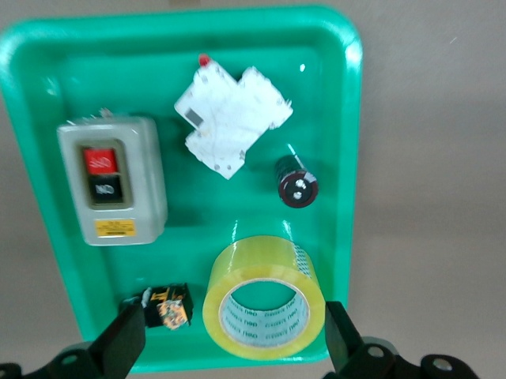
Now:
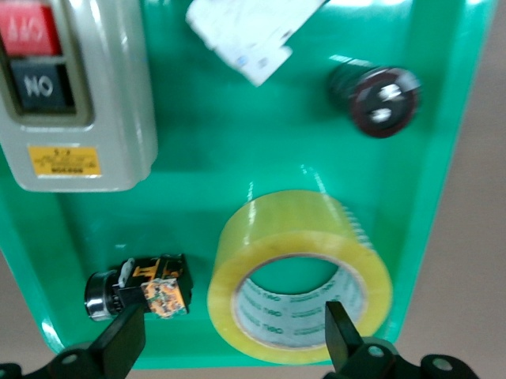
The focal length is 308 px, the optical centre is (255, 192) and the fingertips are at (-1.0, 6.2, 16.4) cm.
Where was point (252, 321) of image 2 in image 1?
[235, 328]
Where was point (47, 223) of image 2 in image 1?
[94, 266]
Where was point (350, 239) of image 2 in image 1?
[295, 269]
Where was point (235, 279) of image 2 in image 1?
[220, 297]
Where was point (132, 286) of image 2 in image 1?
[151, 306]
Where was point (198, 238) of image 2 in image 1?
[196, 271]
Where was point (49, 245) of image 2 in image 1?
[95, 280]
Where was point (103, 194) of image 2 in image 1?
[136, 246]
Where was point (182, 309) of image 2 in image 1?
[185, 323]
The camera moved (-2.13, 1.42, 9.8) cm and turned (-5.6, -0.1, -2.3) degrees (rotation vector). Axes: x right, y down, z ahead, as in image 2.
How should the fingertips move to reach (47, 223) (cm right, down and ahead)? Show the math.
Same point in image 1: (94, 266)
Lens distortion: small
With the camera's turn undone = (94, 266) rotated by (5.6, 0.1, 2.3) degrees = (95, 228)
Parallax in x = 95 − 47 = 48 px
Pixels from centre = 95 − 255 = -160 px
Depth = (focal length × move right − pixels from centre × move ahead) / parallax = (308 × (-2.13) − (-160) × 9.8) / 48 = (-656.04 − (-1568)) / 48 = 911.96 / 48 = 19.0 cm
Right of the camera ≈ -13.0 cm
Down from the camera ≈ 1.9 cm
Offset = (right, down, depth) − fingertips = (-13.0, 1.9, 19.0) − (-1.0, 6.2, 16.4) = (-12.0, -4.3, 2.6) cm
If I closed now, would that point be between the fingertips? no
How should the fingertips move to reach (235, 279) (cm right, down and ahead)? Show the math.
Same point in image 1: (220, 297)
Lens distortion: small
With the camera's turn undone = (220, 297) rotated by (5.6, 0.1, 2.3) degrees = (218, 263)
Parallax in x = 218 − 235 = -17 px
Pixels from centre = 218 − 255 = -37 px
Depth = (focal length × move right − pixels from centre × move ahead) / parallax = (308 × (-2.13) − (-37) × 9.8) / (-17) = (-656.04 − (-362.6)) / (-17) = -293.44 / (-17) = 17.3 cm
Right of the camera = (x − centre x) × depth / focal length = (235 − 255) × 17.3 / 308 = -1.1 cm
Down from the camera = (y − centre y) × depth / focal length = (279 − 192) × 17.3 / 308 = 4.9 cm
Offset = (right, down, depth) − fingertips = (-1.1, 4.9, 17.3) − (-1.0, 6.2, 16.4) = (-0.1, -1.3, 0.9) cm
If I closed now, would that point be between the fingertips? maybe
